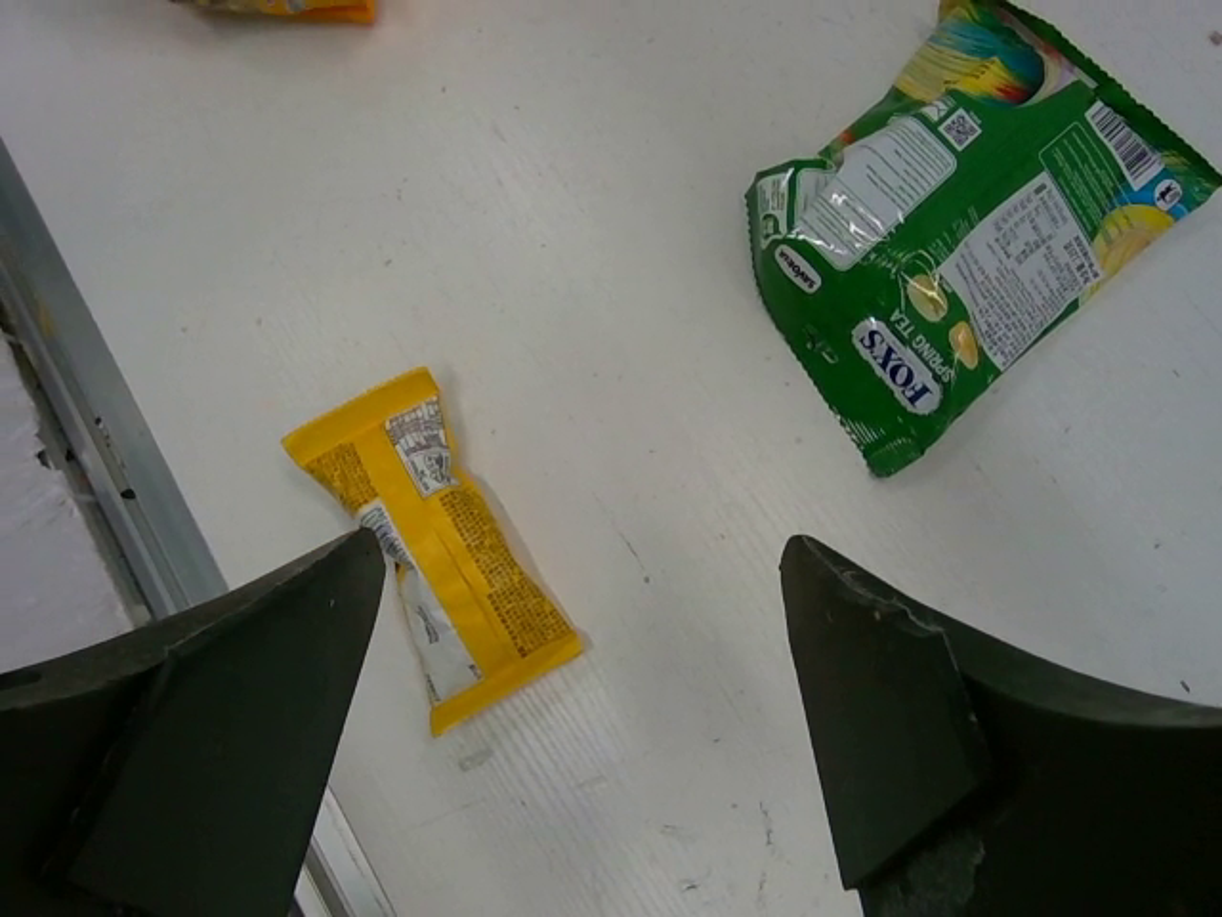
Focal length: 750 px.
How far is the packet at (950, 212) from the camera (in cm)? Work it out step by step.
True size ≈ 15.8 cm
Edge pixels: (795, 352), (1105, 74)
Size in pixels = √((1105 - 795)² + (352 - 74)²) = 416 px
Depth = focal length · true size / size in pixels = 750 · 15.8 / 416 = 28.5 cm
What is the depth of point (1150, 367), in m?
0.291
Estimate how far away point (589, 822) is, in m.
0.286
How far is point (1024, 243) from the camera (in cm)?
28.6
